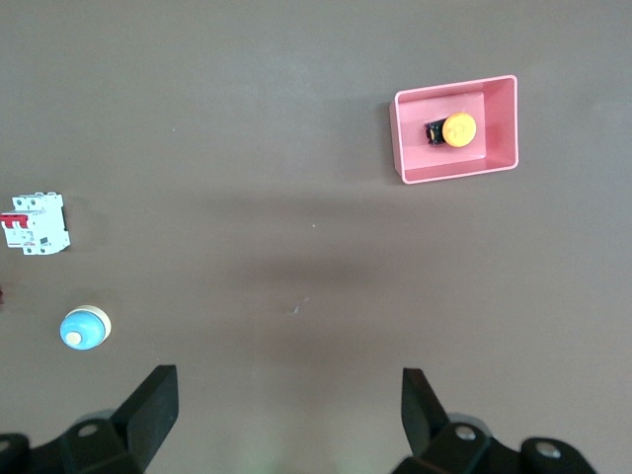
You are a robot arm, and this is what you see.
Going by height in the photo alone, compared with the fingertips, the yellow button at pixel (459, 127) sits higher.
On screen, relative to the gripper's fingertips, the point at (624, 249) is higher.
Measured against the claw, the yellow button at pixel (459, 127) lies right.
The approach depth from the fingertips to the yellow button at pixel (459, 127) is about 0.298 metres.
